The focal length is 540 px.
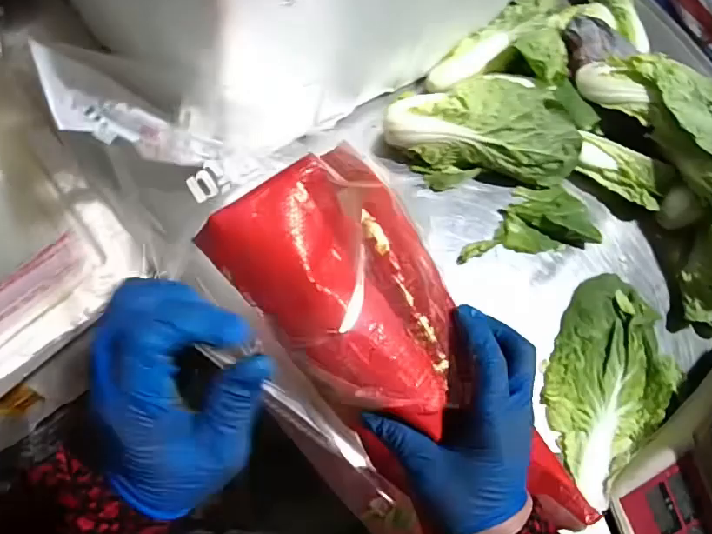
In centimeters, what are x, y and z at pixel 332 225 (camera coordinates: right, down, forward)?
(-1.3, -2.4, 30.7)

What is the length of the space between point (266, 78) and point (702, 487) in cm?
62.1

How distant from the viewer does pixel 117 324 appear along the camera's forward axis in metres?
0.202

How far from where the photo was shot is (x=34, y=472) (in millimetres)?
238

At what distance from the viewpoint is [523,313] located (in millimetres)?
582

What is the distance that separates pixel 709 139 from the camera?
0.559m

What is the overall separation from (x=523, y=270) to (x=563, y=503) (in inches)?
12.34

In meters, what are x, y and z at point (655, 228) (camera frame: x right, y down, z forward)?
(0.435, -0.065, 0.686)

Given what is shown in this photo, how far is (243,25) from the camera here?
0.341 meters

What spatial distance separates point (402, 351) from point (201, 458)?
13.3 cm

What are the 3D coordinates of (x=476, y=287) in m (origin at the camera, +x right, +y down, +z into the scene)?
(0.133, 0.021, 0.578)

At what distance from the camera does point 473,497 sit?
0.287 meters

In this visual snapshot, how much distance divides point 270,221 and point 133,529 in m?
0.181

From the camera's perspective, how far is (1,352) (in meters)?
0.413

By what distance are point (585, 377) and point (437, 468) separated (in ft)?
1.147

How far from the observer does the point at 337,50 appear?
0.463 m

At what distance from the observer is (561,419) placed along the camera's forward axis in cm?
54.9
